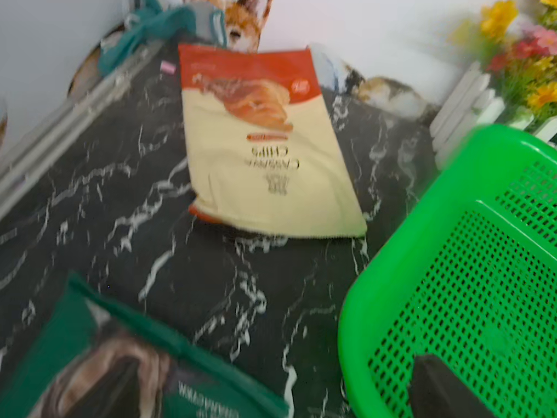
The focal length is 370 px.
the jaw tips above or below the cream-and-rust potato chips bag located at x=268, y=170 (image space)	below
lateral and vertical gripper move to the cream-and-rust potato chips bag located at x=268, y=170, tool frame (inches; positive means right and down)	[-1, 4]
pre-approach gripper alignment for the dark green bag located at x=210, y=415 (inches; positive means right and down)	[-2, 7]
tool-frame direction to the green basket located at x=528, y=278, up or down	down
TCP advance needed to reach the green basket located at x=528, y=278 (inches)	10
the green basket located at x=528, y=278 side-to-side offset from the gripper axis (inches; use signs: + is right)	11
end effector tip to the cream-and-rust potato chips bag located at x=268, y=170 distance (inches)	13
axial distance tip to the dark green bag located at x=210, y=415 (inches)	4
